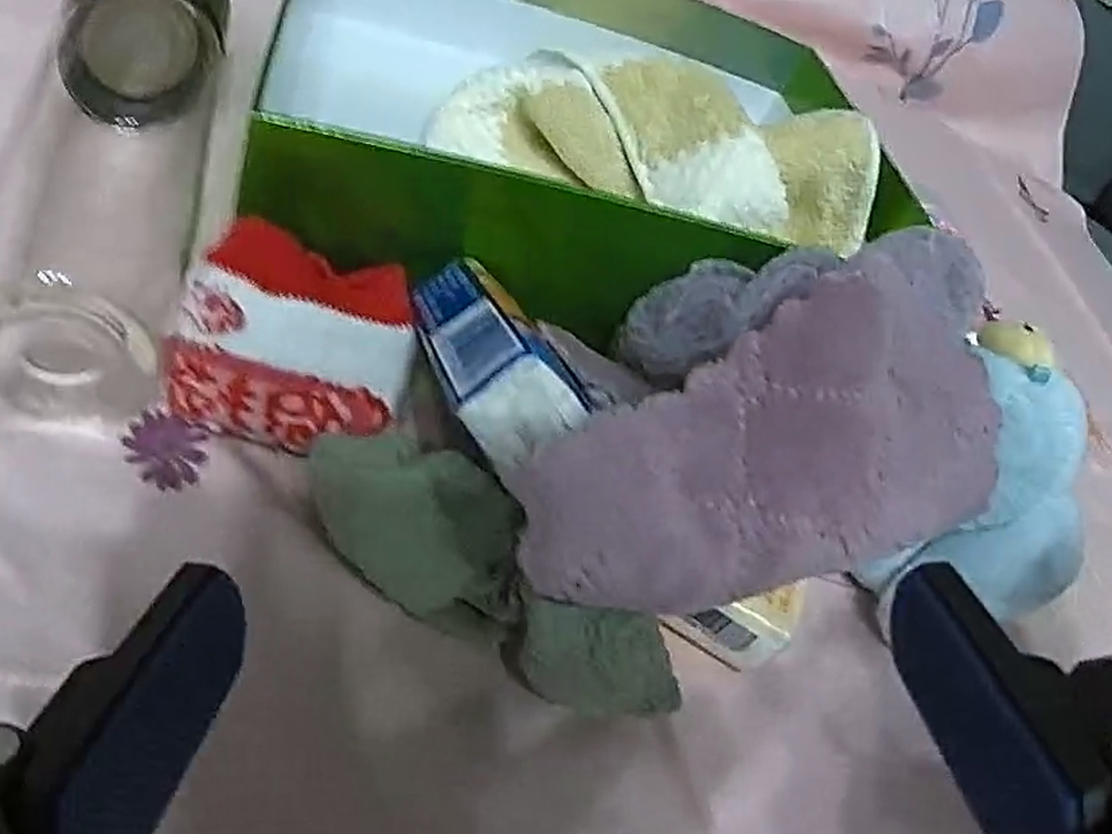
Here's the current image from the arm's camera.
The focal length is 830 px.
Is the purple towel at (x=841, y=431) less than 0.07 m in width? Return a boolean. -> True
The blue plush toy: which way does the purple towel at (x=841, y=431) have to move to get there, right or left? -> right
